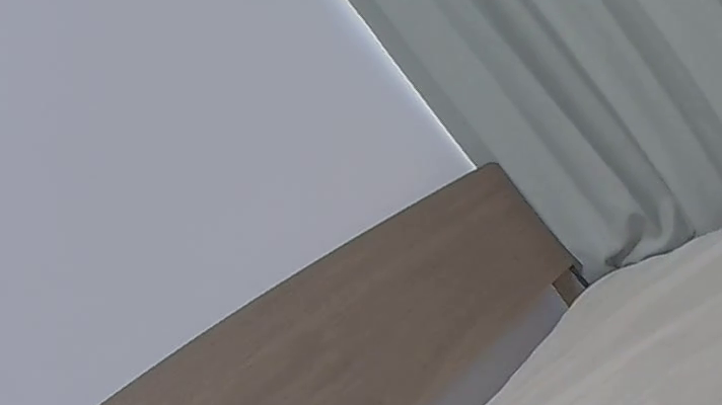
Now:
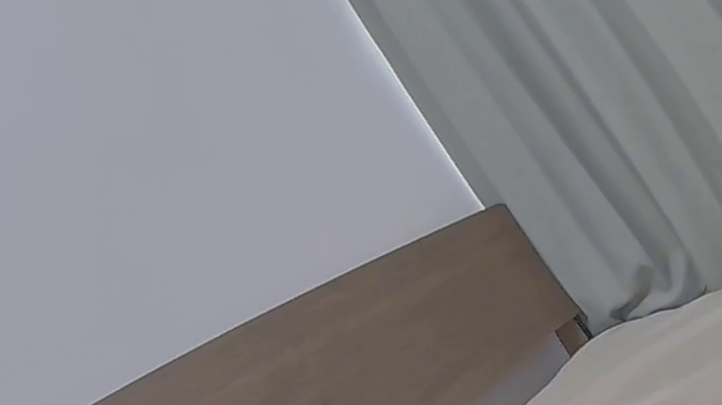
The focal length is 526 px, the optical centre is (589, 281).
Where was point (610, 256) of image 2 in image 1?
[602, 207]
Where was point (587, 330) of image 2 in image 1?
[583, 279]
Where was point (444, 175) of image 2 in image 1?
[436, 139]
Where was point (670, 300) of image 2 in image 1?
[661, 245]
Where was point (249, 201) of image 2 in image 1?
[252, 179]
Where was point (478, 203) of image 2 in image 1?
[470, 163]
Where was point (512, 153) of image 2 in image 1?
[502, 114]
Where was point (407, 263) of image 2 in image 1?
[409, 226]
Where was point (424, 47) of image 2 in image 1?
[408, 14]
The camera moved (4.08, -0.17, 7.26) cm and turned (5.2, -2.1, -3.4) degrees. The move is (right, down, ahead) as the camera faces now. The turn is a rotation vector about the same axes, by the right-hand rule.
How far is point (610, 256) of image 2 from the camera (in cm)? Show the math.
Match in image 1: (602, 207)
Lens distortion: small
With the camera's turn undone = (602, 207) rotated by (-5.2, 2.1, 3.4) degrees = (624, 257)
Shift in x = 624 - 610 = 14 px
Pixels from centre = 624 - 589 = 35 px
Depth = (focal length * move right - pixels from centre * move ahead) / shift = (526 * 4.08 - 35 * 7.26) / 14 = (2146.08 - 254.1) / 14 = 1891.98 / 14 = 135.1 cm
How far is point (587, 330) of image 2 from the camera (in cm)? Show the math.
Match in image 1: (583, 279)
Lens distortion: small
With the camera's turn undone = (583, 279) rotated by (-5.2, 2.1, 3.4) degrees = (601, 327)
Shift in x = 601 - 587 = 14 px
Pixels from centre = 601 - 589 = 12 px
Depth = (focal length * move right - pixels from centre * move ahead) / shift = (526 * 4.08 - 12 * 7.26) / 14 = (2146.08 - 87.12) / 14 = 2058.96 / 14 = 147.1 cm
